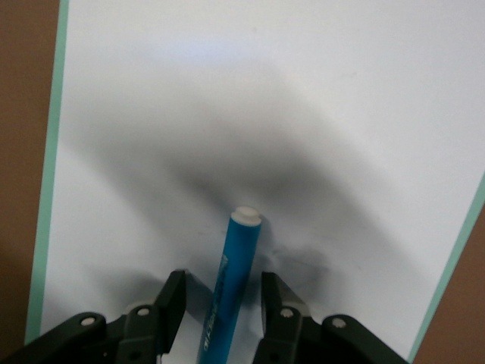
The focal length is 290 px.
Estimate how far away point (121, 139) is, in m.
0.147
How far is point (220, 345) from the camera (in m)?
0.148
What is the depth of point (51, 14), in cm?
13.8
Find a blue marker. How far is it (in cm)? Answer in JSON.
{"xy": [234, 288], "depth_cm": 14.1}
